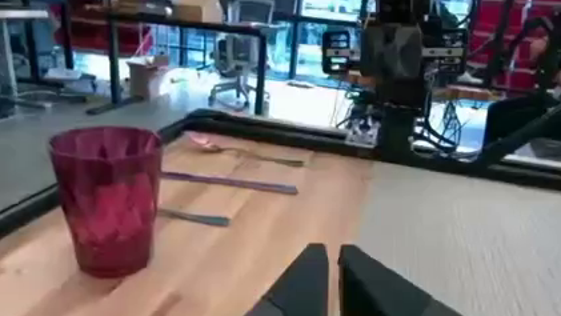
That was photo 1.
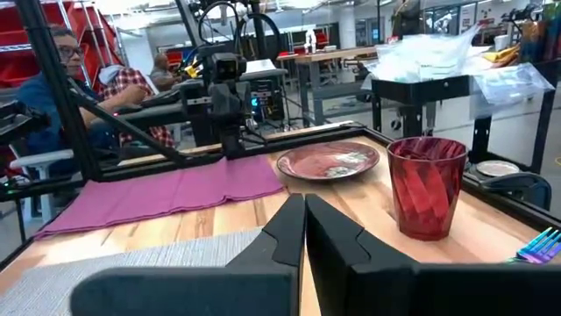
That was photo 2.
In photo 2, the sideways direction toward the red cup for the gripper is right.
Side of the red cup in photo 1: left.
